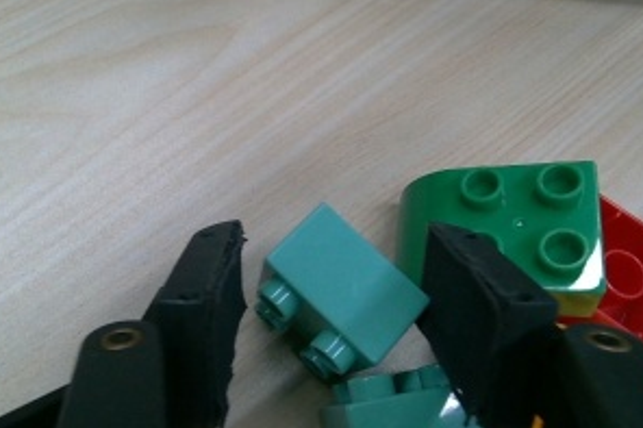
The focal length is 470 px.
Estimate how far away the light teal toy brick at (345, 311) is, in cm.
8.3
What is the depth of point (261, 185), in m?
0.14
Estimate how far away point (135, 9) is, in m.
0.16
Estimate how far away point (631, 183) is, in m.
0.16
